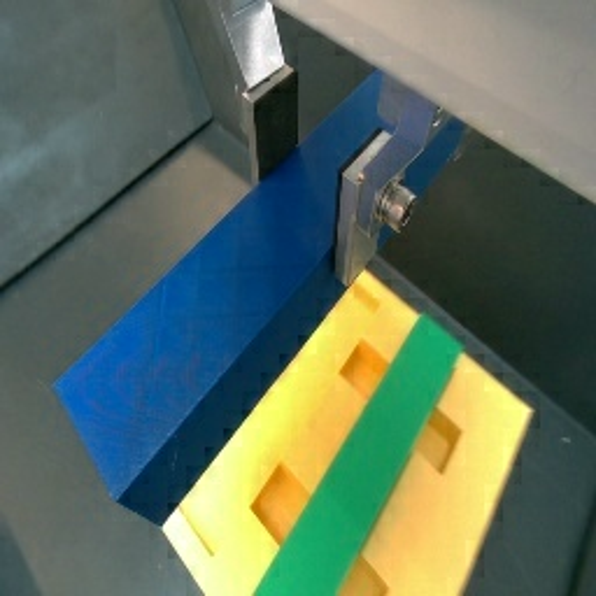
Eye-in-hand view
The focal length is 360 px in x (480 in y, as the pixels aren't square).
Input: Ranking the surface at (538, 187) and the surface at (73, 215) by distance from the camera, which comes out farther?
Output: I think the surface at (73, 215).
Input: Ranking the surface at (478, 54) and the surface at (199, 217) by distance from the camera, which comes out farther?
Output: I think the surface at (199, 217).
Input: Ranking the surface at (431, 466) and the surface at (396, 238) by distance from the camera, which comes out farther?
Output: I think the surface at (396, 238).
Input: camera to the surface at (380, 366) distance pls
I need it in centimeters.
Output: Somewhere near 30.8 centimetres.
Input: Next, the distance between the surface at (396, 238) and the surface at (478, 54). I need it in centimeters.
Output: Close to 32.8 centimetres.
Input: For the log: distance between the surface at (538, 187) and the surface at (199, 217) (centimeters)?
Output: That's roughly 34.1 centimetres.
